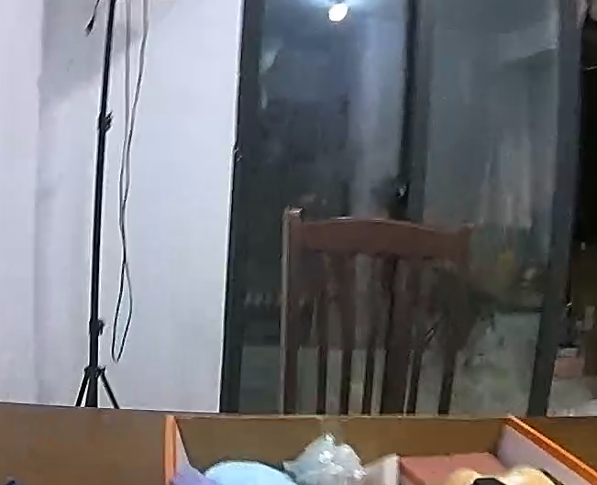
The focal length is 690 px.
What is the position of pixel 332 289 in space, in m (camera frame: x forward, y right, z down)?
(1.515, 0.075, 0.103)

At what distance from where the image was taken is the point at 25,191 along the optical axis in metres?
1.82

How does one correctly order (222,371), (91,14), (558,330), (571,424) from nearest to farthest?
(571,424) → (91,14) → (222,371) → (558,330)

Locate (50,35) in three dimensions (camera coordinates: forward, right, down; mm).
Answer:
(1914, -732, -642)

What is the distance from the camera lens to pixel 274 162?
87.67 inches

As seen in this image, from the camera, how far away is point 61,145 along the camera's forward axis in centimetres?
195.5

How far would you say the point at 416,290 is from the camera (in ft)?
4.96

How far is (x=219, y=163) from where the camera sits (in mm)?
2063

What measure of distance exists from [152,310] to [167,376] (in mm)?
215

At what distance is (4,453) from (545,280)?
7.016 ft

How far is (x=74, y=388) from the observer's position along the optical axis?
2014 millimetres

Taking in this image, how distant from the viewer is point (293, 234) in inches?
55.93

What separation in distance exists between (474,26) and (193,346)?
57.28 inches

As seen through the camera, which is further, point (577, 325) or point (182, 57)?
point (577, 325)

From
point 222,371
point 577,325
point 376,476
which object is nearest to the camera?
point 376,476

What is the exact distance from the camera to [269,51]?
2.19 m

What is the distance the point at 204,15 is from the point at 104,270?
2.755 feet

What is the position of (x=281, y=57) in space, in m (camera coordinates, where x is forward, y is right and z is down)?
(2.200, -0.048, -0.610)

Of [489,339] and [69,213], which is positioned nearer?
[69,213]

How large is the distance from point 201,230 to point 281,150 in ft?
1.28

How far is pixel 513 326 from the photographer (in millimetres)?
2403

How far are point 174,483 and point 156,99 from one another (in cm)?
173.3

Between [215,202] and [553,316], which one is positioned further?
[553,316]
